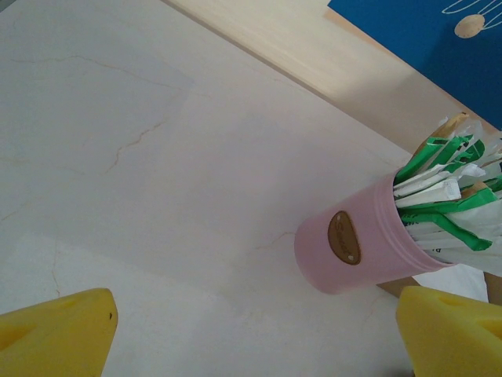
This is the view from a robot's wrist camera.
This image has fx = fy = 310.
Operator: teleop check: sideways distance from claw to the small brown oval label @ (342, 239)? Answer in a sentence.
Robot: Taken left-right from the claw, the small brown oval label @ (342, 239) is located 9.2cm right.
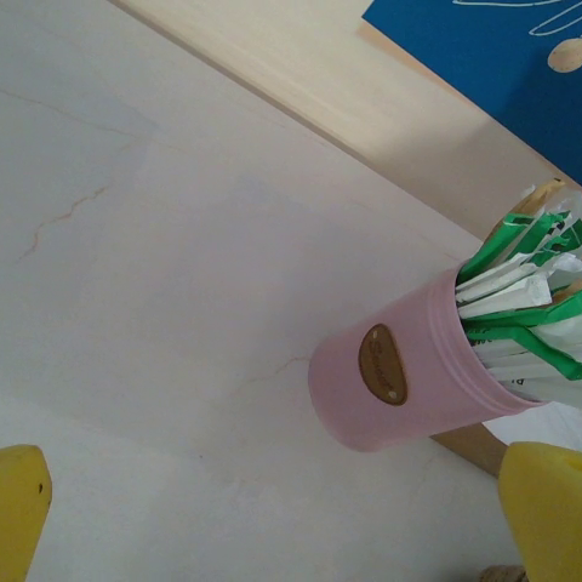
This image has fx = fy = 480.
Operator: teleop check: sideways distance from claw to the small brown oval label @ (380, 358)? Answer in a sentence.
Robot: Taken left-right from the claw, the small brown oval label @ (380, 358) is located 7.6cm right.
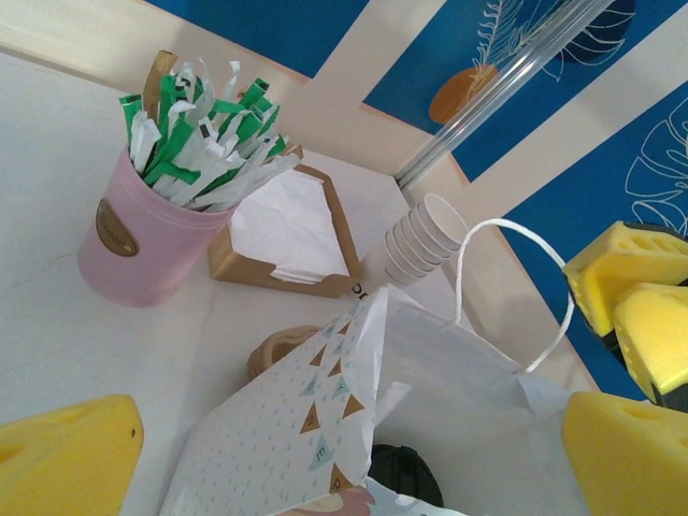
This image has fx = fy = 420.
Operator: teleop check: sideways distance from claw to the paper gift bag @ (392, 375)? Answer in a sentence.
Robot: Taken left-right from the claw, the paper gift bag @ (392, 375) is located 3.3cm right.
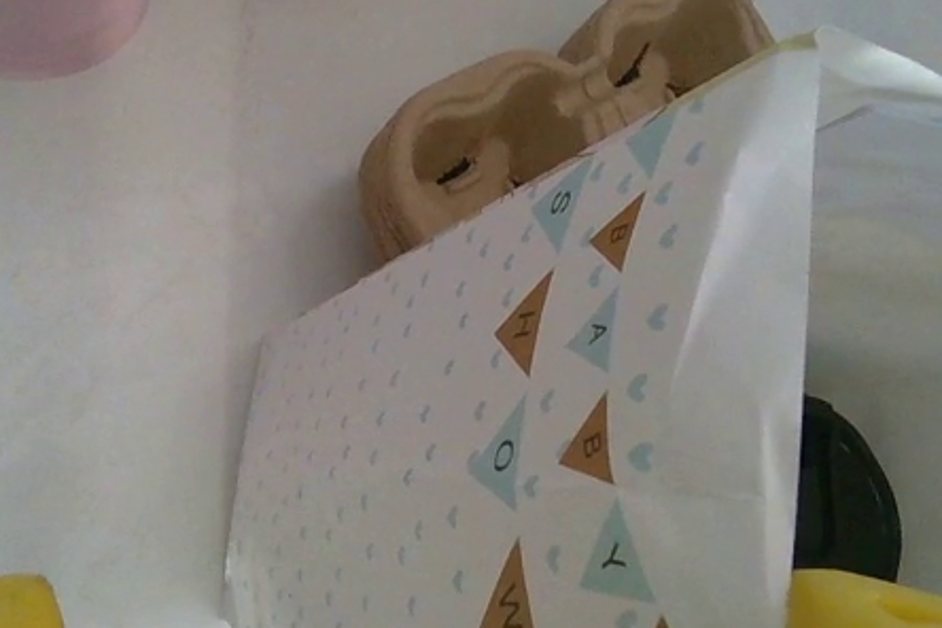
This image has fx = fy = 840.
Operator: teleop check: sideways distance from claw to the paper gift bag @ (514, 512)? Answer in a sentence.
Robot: Taken left-right from the claw, the paper gift bag @ (514, 512) is located 1.4cm right.
